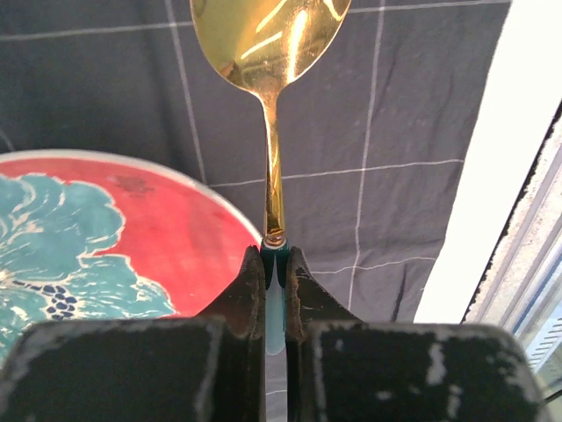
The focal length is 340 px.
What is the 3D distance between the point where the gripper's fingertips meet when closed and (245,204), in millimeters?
73

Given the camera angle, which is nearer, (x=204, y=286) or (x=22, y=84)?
(x=22, y=84)

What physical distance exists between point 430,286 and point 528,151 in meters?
0.130

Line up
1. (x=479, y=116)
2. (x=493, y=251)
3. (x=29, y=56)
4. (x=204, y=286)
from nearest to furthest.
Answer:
(x=29, y=56)
(x=479, y=116)
(x=204, y=286)
(x=493, y=251)

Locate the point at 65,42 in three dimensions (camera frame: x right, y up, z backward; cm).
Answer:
(-9.8, 7.6, -15.2)

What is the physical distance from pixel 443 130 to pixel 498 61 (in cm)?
4.4

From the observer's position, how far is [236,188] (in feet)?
0.683

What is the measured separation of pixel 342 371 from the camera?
39mm

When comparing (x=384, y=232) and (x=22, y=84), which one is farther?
(x=384, y=232)

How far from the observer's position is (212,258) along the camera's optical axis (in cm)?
22.4

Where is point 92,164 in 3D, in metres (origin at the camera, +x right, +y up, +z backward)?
(-0.091, 0.022, -0.161)

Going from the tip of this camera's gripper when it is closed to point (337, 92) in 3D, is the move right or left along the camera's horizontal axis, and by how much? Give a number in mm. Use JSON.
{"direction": "right", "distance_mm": 31}

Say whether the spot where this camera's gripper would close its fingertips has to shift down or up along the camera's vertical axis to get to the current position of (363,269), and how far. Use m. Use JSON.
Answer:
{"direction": "down", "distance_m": 0.026}

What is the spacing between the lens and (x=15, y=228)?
7.56 inches

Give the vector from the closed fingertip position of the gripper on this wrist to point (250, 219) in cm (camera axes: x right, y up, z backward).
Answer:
(-1.9, 1.4, -7.2)

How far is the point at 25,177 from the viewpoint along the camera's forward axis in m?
0.165

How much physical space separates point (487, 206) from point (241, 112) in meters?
0.188

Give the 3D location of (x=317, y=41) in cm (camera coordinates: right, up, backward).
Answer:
(0.9, 4.5, -9.0)

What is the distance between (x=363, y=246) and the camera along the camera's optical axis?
0.251m

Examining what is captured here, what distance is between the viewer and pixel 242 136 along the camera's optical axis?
189 mm

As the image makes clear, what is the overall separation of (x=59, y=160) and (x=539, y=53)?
9.88 inches

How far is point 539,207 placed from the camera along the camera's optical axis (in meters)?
0.253

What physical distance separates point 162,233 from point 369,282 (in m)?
0.165

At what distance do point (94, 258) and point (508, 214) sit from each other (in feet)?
0.960

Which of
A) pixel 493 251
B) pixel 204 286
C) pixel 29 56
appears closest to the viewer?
pixel 29 56

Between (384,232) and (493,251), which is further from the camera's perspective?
(493,251)

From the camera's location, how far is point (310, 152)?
0.657 feet
